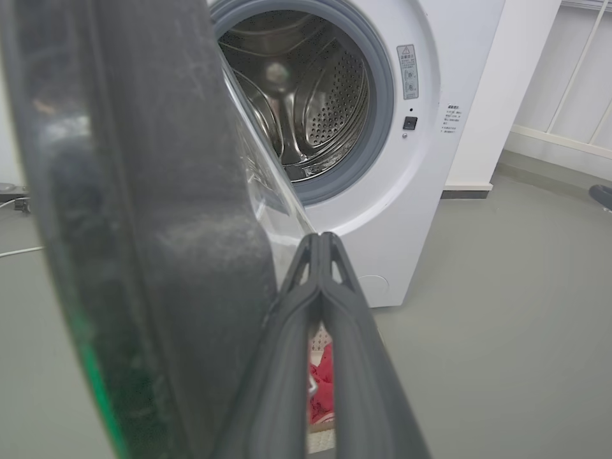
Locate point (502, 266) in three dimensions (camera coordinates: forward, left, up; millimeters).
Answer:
(965, -638, -121)

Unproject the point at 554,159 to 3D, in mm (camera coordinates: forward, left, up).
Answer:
(1655, -1443, 409)

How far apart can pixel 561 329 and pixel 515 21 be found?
3.226 feet

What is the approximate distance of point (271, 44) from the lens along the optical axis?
2.422 feet

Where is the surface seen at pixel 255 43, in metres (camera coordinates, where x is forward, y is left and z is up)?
(0.734, 0.121, 0.441)

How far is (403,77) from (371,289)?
451mm

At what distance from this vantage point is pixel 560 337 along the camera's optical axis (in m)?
0.739

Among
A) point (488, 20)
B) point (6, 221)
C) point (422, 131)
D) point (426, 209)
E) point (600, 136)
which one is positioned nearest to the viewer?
point (488, 20)

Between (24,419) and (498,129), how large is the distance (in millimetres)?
1579

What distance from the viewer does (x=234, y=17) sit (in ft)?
1.347

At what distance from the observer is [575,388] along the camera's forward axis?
0.628 m

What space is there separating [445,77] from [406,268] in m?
0.402

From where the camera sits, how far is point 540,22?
3.136 feet

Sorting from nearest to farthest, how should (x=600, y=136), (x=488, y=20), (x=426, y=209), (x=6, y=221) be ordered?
(x=488, y=20) → (x=426, y=209) → (x=6, y=221) → (x=600, y=136)

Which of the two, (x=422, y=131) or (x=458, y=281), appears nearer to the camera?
(x=422, y=131)

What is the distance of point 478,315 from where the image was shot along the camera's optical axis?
79.3cm

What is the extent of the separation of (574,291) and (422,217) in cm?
67.8

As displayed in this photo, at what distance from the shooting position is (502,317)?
0.792 meters

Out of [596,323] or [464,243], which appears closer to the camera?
[596,323]

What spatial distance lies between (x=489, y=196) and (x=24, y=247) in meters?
1.713

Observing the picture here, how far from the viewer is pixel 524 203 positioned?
1.330m

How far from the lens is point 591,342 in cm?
72.8
